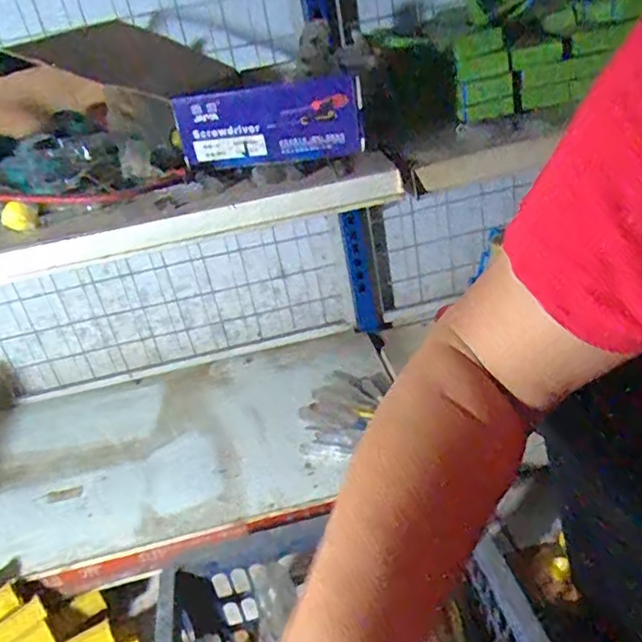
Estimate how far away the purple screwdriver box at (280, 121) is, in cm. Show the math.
Endpoints: (180, 138), (361, 112)
Physical span ≈ 17.0 cm
Apparent span = sqrt((361 - 180)^2 + (138 - 112)^2) = 183 px
Focal length ≈ 590 px
Depth = focal length * physical span / apparent span = 590 * 17.0 / 183 = 54.8 cm
